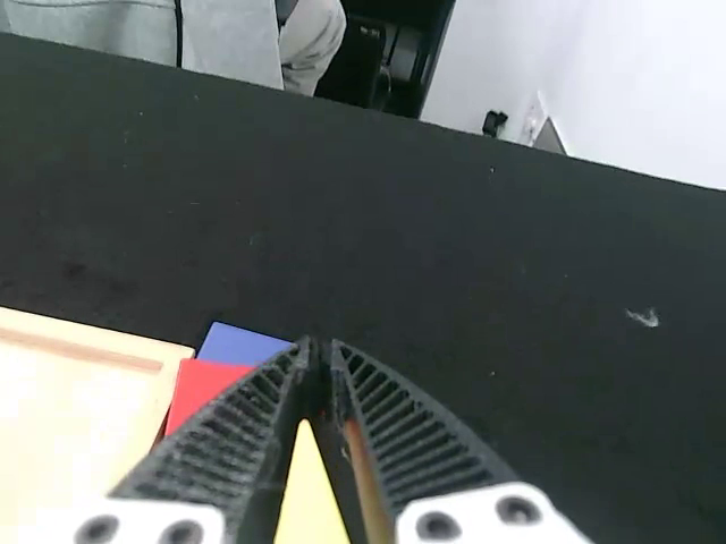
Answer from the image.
Guess how far the spot at pixel (319, 441) is from the lens. Use a full sentence. The range from the camera to the spot at pixel (319, 441) is 205 mm.
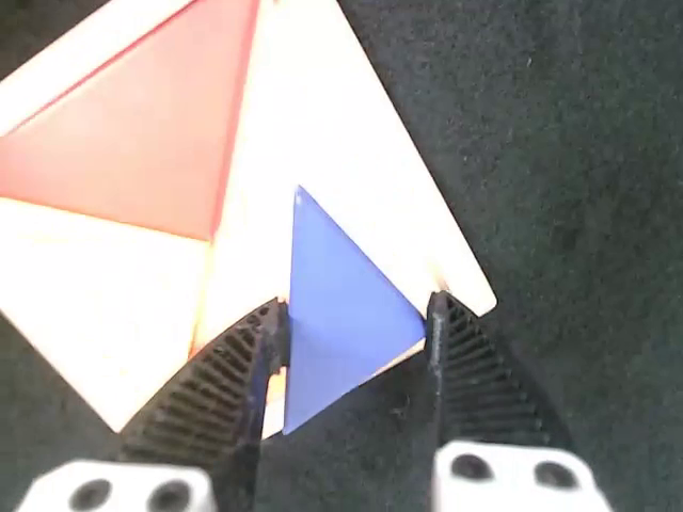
Guess how far the spot at pixel (634, 171) is from the lens. Use a full sentence. The range from the camera to the spot at pixel (634, 171) is 150 mm.
